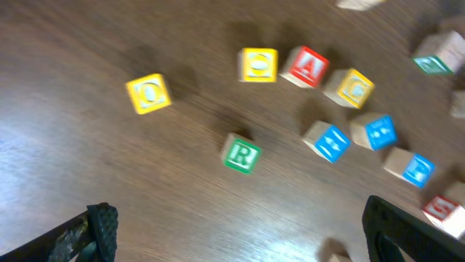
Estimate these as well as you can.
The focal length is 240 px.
Nudge the blue-faced cube at (405, 164) a little leftward in the picture: are the block at (306, 65) and the blue-faced cube at (405, 164) then closer together or further apart?
Answer:
Closer together.
Once the picture is rotated 180 degrees, which would have the smaller top-origin y pixel value, the block at (306, 65) or the blue-faced cube at (405, 164)?
Answer:
The blue-faced cube.
Suppose I rotate this shot 90° counterclockwise to make it portrait. Will the block at (306, 65) sit lower or higher in the frame than the blue-faced cube at (405, 164)?
Answer:
Lower.
Starting a slow downward pan at the top of the picture, which would a viewer see before the other: the block at (306, 65) or the blue-faced cube at (405, 164)?
Answer:
The block.
